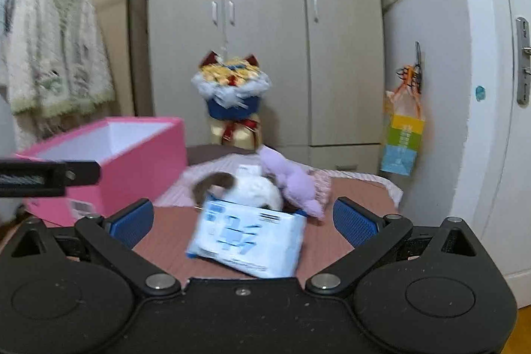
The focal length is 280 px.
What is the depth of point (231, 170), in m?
0.574
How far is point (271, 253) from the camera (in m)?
0.273
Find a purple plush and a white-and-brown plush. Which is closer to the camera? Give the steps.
Purple plush: at (291, 179), depth ≈ 36.8 cm
White-and-brown plush: at (253, 187), depth ≈ 33.1 cm
Comparison: 33.1 < 36.8
Answer: white-and-brown plush
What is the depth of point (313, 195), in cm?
37.0
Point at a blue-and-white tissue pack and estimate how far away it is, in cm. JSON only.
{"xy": [249, 241], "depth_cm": 28.7}
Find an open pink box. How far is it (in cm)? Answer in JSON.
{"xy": [134, 165], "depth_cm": 39.0}
